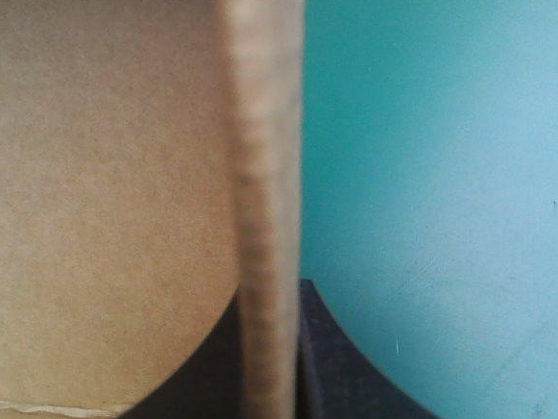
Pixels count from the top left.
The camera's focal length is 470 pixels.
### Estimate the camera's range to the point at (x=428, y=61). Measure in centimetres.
44.3 centimetres

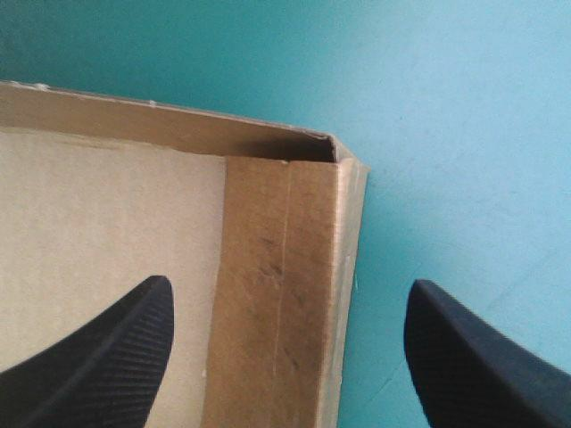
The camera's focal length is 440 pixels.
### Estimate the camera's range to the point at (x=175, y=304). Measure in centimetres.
26.8 centimetres

